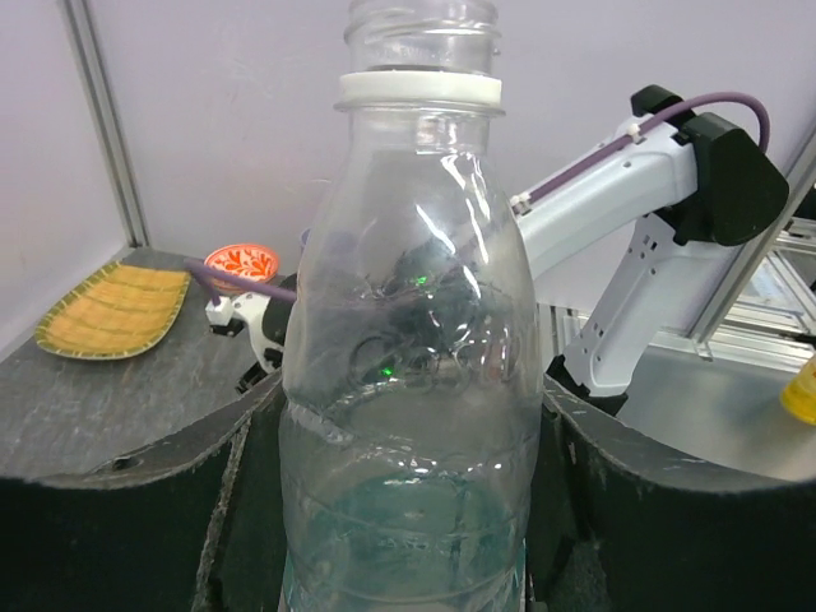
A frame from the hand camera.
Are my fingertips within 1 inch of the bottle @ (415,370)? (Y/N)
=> N
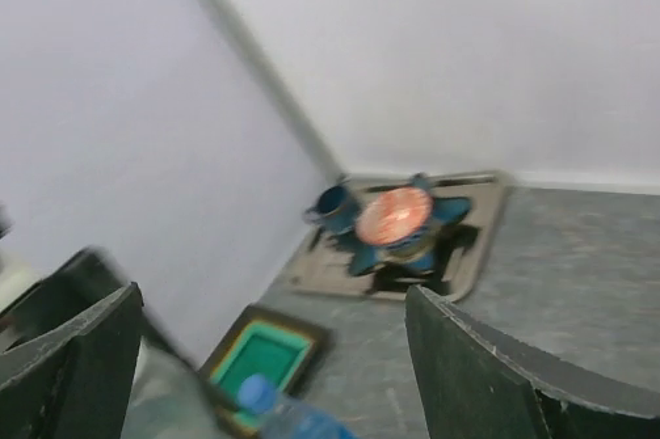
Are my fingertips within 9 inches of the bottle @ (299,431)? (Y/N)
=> N
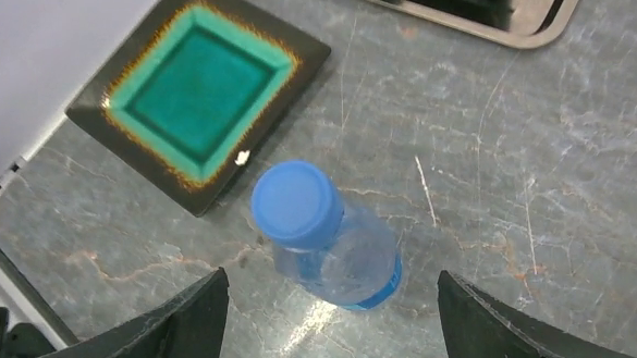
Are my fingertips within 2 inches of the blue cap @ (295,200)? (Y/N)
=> Y
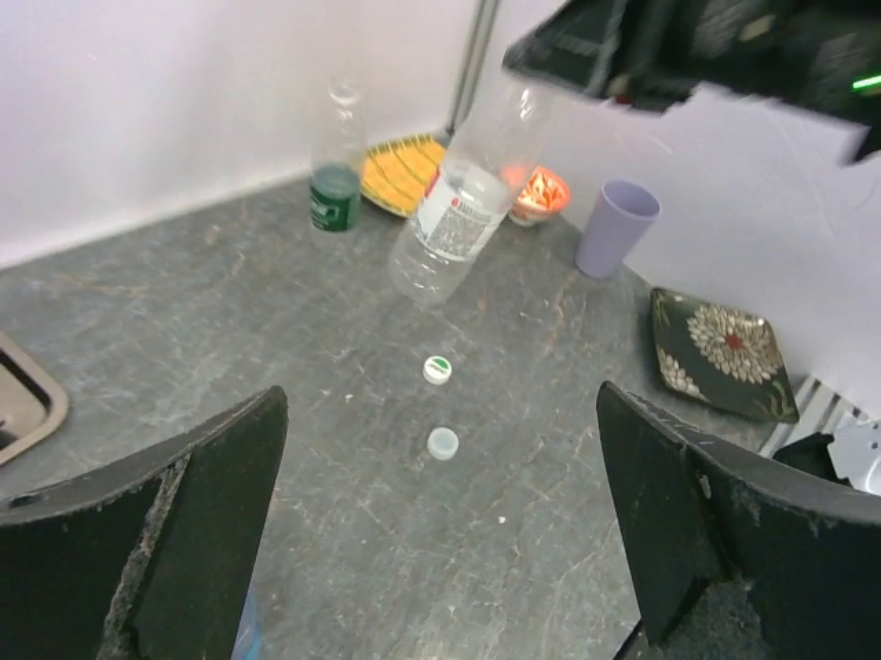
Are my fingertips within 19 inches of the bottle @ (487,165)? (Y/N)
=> Y
